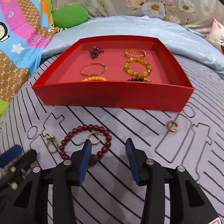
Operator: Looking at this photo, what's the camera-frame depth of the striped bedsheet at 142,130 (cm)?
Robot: 13.2
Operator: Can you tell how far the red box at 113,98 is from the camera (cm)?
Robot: 13.8
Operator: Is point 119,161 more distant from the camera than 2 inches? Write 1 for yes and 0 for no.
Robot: 1
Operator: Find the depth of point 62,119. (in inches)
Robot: 6.0
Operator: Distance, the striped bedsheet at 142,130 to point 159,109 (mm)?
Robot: 42
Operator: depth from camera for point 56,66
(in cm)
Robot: 19.2
